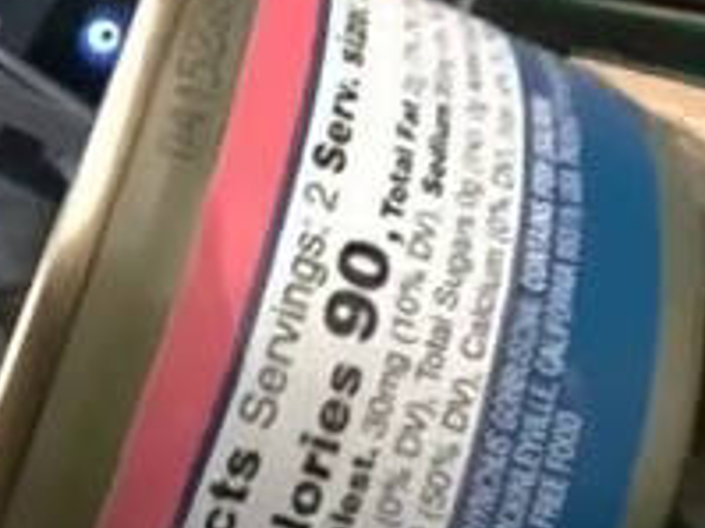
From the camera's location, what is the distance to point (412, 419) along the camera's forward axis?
0.08 metres

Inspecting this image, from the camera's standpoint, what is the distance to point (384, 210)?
78 millimetres

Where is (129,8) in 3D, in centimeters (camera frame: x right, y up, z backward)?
(-40.8, 46.7, -206.3)

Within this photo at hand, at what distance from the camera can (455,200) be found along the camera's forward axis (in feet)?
0.26

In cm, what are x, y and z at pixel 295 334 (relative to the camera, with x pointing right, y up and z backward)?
(-0.4, -0.4, -7.4)

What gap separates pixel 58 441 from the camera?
0.233 feet

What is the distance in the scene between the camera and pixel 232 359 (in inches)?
2.85

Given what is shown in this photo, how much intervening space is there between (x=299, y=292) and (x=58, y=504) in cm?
2.0

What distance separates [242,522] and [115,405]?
11 mm

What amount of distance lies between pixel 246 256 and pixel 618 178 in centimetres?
3.0

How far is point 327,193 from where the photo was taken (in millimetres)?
76

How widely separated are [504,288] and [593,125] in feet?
0.06

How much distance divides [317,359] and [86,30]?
205.1 cm

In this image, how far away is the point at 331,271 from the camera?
75 millimetres

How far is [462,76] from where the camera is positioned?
8.7 cm

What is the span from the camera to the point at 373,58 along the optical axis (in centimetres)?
8.3

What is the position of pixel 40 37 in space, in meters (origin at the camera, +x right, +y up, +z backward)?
(-0.553, 0.404, -1.982)
